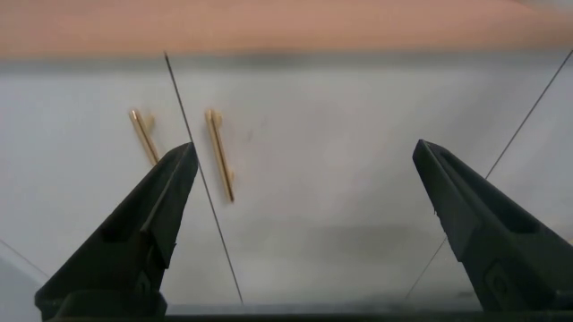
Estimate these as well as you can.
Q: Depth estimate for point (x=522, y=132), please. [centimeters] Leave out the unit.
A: 35.5
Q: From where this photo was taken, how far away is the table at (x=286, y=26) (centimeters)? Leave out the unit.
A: 26.3
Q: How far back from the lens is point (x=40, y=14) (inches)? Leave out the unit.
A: 11.6
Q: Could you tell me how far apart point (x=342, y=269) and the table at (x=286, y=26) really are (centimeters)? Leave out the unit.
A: 52.5
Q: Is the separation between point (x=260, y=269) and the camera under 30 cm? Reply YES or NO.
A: NO
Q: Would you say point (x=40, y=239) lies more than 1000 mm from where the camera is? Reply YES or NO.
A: NO
